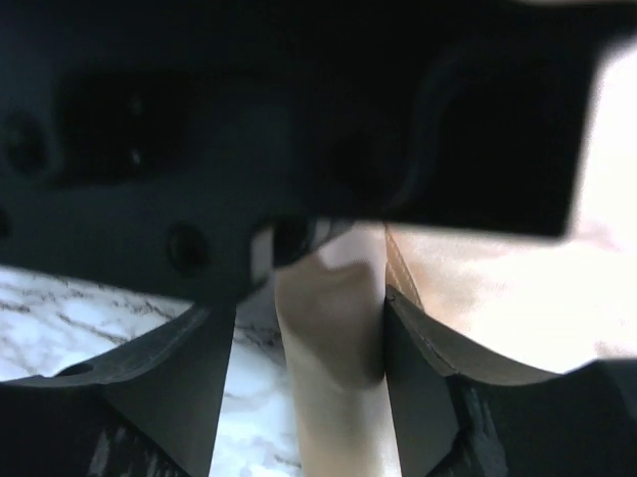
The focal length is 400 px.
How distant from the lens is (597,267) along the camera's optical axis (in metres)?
0.155

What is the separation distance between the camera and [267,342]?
0.531 ft

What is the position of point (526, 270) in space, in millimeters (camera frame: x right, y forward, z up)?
(81, 155, -12)

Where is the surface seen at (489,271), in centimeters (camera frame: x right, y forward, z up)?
(6.6, 15.4, -1.3)

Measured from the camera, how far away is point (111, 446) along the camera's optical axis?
0.203ft

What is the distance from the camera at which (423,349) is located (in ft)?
0.279

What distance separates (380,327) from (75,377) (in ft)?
0.291

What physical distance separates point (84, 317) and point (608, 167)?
0.203 meters

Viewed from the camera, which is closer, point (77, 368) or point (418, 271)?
point (77, 368)

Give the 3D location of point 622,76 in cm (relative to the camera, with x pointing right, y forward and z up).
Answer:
(10.0, 13.0, 5.4)

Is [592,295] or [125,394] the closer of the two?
[125,394]

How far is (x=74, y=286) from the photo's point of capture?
15.0cm

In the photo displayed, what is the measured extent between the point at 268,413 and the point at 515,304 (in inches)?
4.48

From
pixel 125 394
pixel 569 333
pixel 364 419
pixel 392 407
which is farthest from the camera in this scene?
pixel 569 333

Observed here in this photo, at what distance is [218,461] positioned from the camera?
184mm

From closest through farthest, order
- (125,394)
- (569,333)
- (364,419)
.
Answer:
(125,394)
(364,419)
(569,333)

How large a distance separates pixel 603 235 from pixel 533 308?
0.038 metres

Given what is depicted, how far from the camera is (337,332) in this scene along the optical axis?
0.431 feet

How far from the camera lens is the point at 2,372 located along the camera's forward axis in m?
0.162

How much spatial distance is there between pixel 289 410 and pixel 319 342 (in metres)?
0.059

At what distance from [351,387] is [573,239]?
0.101m

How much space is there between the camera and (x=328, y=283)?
0.410 ft

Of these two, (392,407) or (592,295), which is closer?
(392,407)
